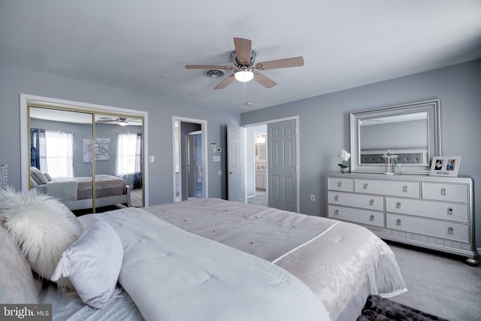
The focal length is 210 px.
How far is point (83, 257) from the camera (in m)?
0.801
